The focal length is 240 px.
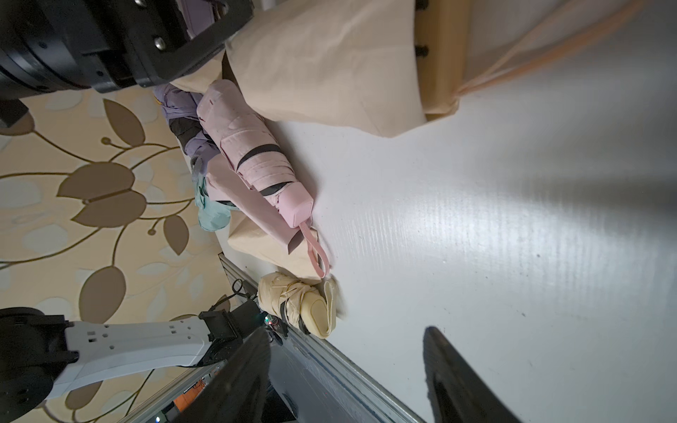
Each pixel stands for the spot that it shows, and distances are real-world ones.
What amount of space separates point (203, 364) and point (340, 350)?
30.4cm

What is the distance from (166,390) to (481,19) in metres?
1.04

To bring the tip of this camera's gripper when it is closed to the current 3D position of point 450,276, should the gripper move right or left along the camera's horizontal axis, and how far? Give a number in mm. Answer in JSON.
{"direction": "right", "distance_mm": 71}

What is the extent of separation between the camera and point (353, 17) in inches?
3.80

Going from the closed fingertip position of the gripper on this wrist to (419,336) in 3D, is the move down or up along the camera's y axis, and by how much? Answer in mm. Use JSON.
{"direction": "down", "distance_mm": 53}

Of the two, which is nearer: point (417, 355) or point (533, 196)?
point (417, 355)

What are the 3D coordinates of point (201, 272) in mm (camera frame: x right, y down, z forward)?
(-472, 202, 782)

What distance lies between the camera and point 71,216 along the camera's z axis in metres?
0.56

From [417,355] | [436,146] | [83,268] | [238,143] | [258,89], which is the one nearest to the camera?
[417,355]

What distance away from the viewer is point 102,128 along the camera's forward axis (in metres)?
0.58

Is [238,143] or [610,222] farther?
[238,143]

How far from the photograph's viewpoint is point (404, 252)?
0.18 metres

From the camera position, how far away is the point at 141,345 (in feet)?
1.22

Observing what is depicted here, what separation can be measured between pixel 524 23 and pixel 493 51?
0.01m

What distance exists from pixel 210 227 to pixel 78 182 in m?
0.38

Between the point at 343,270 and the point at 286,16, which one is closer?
the point at 286,16

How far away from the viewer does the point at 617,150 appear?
88mm

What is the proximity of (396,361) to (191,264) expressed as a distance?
74.8cm

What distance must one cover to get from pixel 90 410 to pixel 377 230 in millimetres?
953

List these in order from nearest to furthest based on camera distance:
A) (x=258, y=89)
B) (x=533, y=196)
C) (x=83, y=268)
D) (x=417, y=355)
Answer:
1. (x=417, y=355)
2. (x=533, y=196)
3. (x=258, y=89)
4. (x=83, y=268)

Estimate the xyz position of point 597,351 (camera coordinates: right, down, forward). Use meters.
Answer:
(0.125, 0.067, 0.116)

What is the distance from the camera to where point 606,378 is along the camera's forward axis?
0.386 feet

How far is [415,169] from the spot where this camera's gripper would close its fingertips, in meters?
0.10

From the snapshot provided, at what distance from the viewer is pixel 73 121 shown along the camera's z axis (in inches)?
21.37

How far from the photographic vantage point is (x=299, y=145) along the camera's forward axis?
0.721 feet

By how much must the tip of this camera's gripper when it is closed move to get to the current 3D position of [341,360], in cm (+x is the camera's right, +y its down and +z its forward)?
(-0.3, 15.3, 24.2)

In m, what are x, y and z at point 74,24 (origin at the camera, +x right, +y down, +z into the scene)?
(-0.160, -0.100, 0.140)
